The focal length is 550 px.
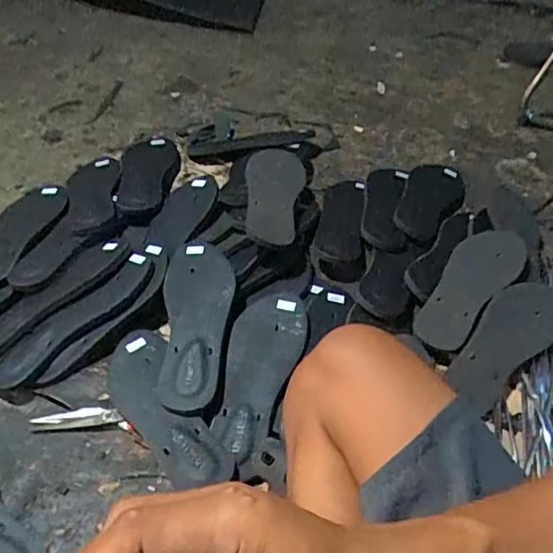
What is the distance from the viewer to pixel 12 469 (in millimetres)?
621

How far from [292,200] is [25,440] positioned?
48.3 centimetres

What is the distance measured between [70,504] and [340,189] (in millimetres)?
597

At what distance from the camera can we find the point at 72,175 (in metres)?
0.927

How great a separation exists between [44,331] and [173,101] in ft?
1.754

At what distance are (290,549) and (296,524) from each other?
0.46 inches

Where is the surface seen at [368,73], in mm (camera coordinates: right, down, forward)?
(201, -443, 1196)

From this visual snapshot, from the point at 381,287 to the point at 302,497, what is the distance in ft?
1.345

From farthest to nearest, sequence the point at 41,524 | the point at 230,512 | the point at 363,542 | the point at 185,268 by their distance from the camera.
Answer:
1. the point at 185,268
2. the point at 41,524
3. the point at 363,542
4. the point at 230,512

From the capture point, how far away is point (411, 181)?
3.396 feet

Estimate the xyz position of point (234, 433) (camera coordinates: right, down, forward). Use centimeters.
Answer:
(-4.8, 18.3, 63.6)

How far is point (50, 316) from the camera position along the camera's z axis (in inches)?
28.42

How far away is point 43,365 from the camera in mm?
677

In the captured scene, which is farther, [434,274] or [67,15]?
[67,15]

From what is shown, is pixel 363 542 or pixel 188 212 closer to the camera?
pixel 363 542

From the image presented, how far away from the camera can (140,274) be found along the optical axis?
75.0 centimetres

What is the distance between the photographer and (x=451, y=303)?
0.791m

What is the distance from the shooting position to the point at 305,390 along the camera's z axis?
481 millimetres

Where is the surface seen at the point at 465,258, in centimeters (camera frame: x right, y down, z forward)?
(28.5, -2.7, 82.4)

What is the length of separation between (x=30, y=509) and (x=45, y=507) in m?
0.015

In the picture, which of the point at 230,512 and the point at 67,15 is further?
the point at 67,15

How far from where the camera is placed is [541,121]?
1269mm

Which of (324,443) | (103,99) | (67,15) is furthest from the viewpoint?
(67,15)
